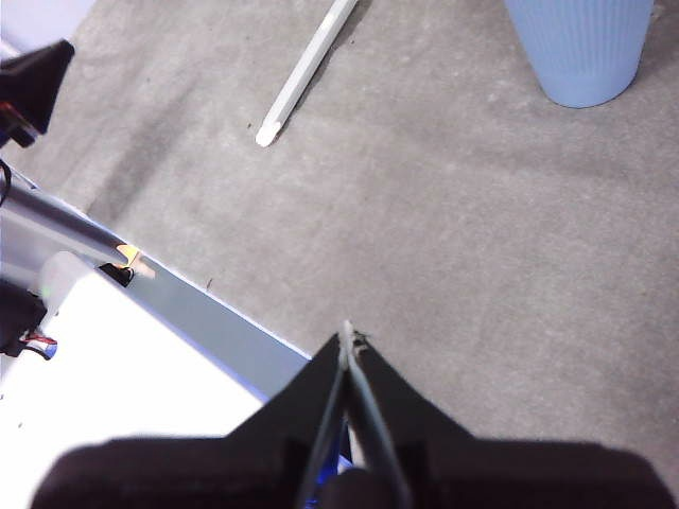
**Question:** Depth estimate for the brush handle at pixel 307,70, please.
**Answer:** 0.44m

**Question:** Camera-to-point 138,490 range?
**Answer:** 0.05m

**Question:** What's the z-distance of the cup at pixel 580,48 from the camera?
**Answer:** 0.25m

